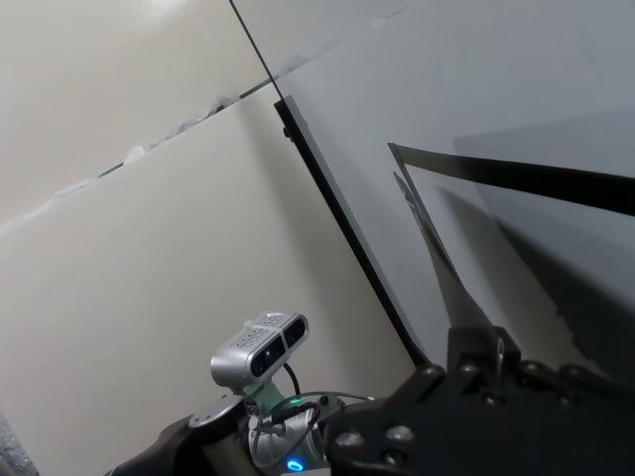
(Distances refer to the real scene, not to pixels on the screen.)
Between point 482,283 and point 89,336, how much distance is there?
0.91m

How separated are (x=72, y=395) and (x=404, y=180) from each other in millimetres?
917

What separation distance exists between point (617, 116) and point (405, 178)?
29.0 centimetres

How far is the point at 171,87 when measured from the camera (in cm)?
122.7

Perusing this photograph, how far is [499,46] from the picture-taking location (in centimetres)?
23.0

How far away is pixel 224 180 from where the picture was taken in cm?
113.0

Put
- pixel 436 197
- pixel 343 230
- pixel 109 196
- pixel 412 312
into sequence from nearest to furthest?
1. pixel 436 197
2. pixel 412 312
3. pixel 343 230
4. pixel 109 196

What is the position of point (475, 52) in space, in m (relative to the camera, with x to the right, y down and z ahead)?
(0.062, -0.080, 0.250)

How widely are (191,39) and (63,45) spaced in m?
0.25

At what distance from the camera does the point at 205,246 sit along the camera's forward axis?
1139 mm

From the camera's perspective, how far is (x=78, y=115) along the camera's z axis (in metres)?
1.22

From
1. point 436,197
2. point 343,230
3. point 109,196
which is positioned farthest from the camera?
point 109,196

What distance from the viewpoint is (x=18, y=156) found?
1218 mm

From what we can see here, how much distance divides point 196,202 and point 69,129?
32.6 centimetres

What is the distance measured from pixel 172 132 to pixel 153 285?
0.32m

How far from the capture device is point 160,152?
112.0cm

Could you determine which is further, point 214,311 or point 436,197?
point 214,311

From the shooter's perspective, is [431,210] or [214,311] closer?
[431,210]

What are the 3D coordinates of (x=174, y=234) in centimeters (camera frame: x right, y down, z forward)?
(-28.6, -2.2, 113.2)

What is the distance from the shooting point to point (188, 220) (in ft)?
3.71

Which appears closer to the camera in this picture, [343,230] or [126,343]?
[343,230]

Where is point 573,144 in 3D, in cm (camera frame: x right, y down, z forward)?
(8.9, -3.7, 21.7)

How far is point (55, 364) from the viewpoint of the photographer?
1.14 meters
